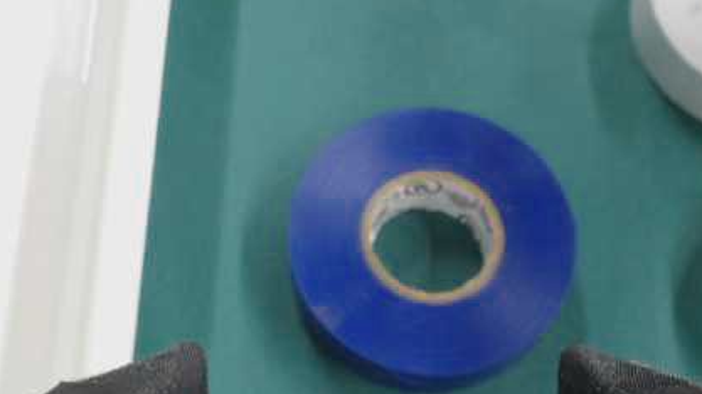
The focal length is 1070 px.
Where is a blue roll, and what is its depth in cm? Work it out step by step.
Position in the image: (452, 164)
Edges: (290, 250), (574, 250)
Size in the image = 574 − 290 = 284 px
True size ≈ 7.2 cm
Distance = focal length × true size ÷ size in the image = 1070 × 7.2 ÷ 284 = 27.1 cm
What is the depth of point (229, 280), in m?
0.283
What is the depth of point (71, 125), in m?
0.292
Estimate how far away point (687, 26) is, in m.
0.296
